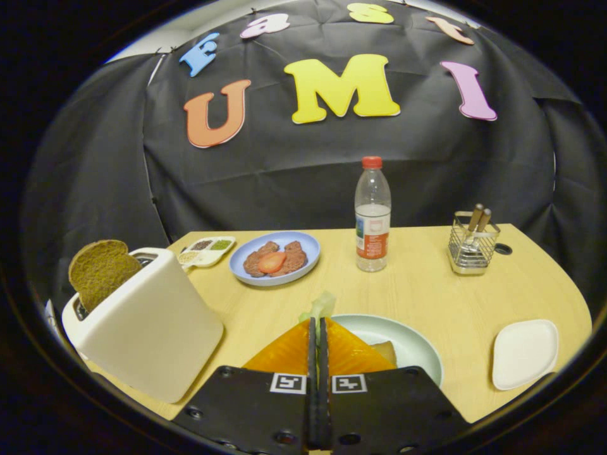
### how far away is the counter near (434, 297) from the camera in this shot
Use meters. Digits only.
0.262

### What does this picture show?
A robot gripper with orange fingers reaches over a light wooden table holding a toaster with bread, plates of food, a bottle and a wire basket, in front of a black cloth with colorful letters on it.

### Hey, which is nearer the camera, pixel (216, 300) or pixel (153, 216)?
pixel (216, 300)

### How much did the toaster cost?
Can't tell from the photo.

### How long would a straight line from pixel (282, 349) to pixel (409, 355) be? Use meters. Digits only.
0.169

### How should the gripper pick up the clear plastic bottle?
Grip it gently around its body and keep it upright, so that it isn't crushed or tipped over.

